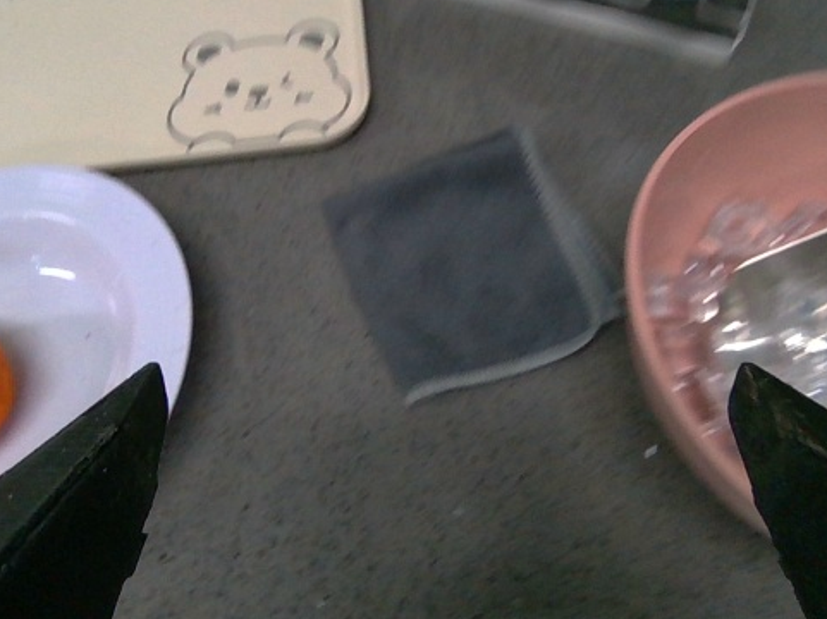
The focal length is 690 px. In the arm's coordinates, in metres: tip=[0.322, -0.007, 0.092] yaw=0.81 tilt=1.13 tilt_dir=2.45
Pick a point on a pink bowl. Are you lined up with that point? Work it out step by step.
Pink bowl: pixel (712, 172)
Where the gripper would land if it went straight down: (468, 585)
Error right in the picture ≈ 0.115 m
Error up in the picture ≈ 0.149 m
Picture right, in the arm's axes = (cos(yaw), sin(yaw)) = (cos(0.81), sin(0.81)) = (0.689, 0.724)
Picture up, in the arm's axes = (-sin(yaw), cos(yaw)) = (-0.724, 0.689)
Move = error right · picture right + error up · picture up = 0.115 · (0.689, 0.724) + 0.149 · (-0.724, 0.689) = (-0.029, 0.186) m
Target = tip + move = (0.322, -0.007) + (-0.029, 0.186) = (0.293, 0.179) m
Length of the move = √((-0.029)² + 0.186²) = 0.188 m
Lined up (within 0.02 m)? 0.188 ≥ 0.02, so no
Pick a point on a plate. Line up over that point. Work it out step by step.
Plate: pixel (114, 281)
Where the gripper would land if it went straight down: (468, 585)
Error right in the picture ≈ -0.173 m
Error up in the picture ≈ 0.137 m
Picture right, in the arm's axes = (cos(yaw), sin(yaw)) = (cos(0.81), sin(0.81)) = (0.689, 0.724)
Picture up, in the arm's axes = (-sin(yaw), cos(yaw)) = (-0.724, 0.689)
Move = error right · picture right + error up · picture up = -0.173 · (0.689, 0.724) + 0.137 · (-0.724, 0.689) = (-0.218, -0.031) m
Target = tip + move = (0.322, -0.007) + (-0.218, -0.031) = (0.104, -0.038) m
Length of the move = √((-0.218)² + (-0.031)²) = 0.220 m
Lined up to begin with (within 0.02 m)? 0.220 ≥ 0.02, so no
